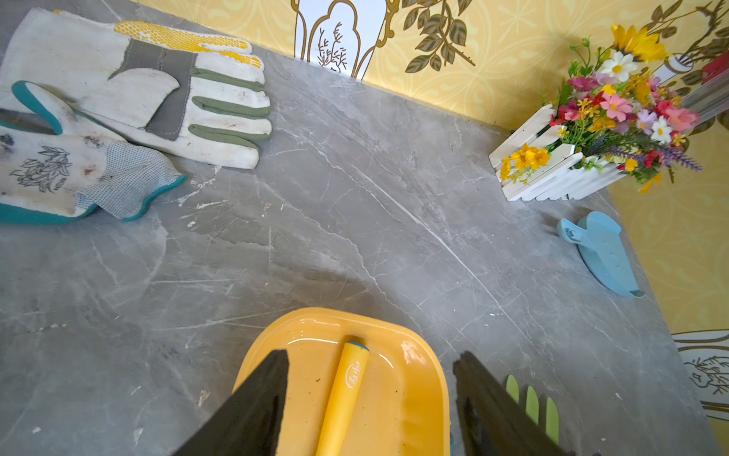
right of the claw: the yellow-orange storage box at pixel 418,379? Yes
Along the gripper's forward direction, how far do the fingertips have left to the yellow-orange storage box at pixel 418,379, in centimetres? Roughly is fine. 9 cm
